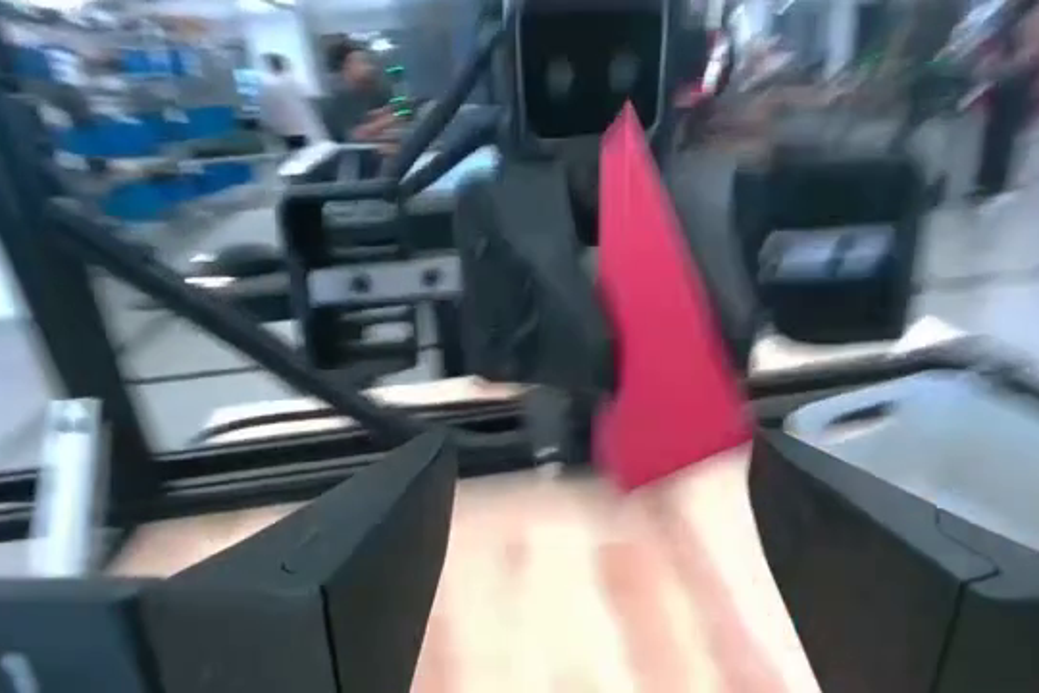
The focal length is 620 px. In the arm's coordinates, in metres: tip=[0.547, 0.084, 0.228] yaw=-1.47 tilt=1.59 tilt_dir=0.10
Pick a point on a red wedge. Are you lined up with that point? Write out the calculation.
Red wedge: at (662, 330)
Going straight down, the gripper lands at: (605, 455)
Gap right in the image ≈ 0.013 m
Gap up in the image ≈ 0.006 m
Image right, in the arm's axes = (cos(yaw), sin(yaw)) = (cos(-1.47), sin(-1.47)) = (0.101, -0.995)
Image up, in the arm's axes = (-sin(yaw), cos(yaw)) = (0.995, 0.101)
Move = gap right · image right + gap up · image up = 0.013 · (0.101, -0.995) + 0.006 · (0.995, 0.101) = (0.007, -0.012) m
Target = tip + move = (0.547, 0.084) + (0.007, -0.012) = (0.554, 0.072) m
Distance to move = √(0.007² + (-0.012)²) = 0.014 m
Lined up (within 0.02 m)? 0.014 < 0.02, so yes
